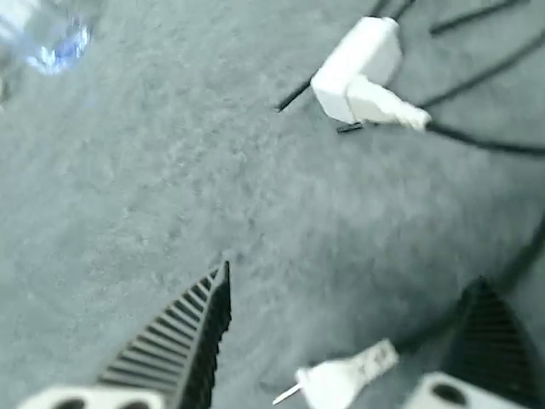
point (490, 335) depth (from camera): 90 mm
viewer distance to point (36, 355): 221 mm
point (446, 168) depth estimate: 167 mm
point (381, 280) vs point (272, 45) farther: Point (272, 45)
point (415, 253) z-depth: 160 mm
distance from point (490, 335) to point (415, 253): 71 mm
